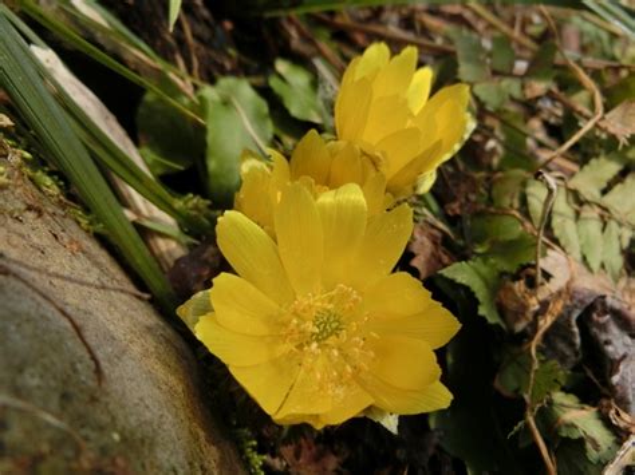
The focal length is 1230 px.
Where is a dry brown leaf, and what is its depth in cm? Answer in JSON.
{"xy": [428, 250], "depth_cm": 21.7}
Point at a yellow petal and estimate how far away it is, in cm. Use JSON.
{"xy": [299, 238], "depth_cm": 18.7}
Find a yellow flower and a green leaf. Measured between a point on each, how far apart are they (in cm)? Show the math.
Yellow flower: at (326, 312), depth ≈ 19.1 cm
Green leaf: at (232, 133), depth ≈ 22.4 cm
Difference across the image ≈ 3.5 cm
Depth difference = 22.4 − 19.1 = 3.3 cm
Straight-line distance = √(difference across the image² + depth difference²) = √(3.5² + 3.3²) = 4.8 cm
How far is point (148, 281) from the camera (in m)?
0.199
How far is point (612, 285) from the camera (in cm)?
22.5
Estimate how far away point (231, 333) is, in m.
0.181
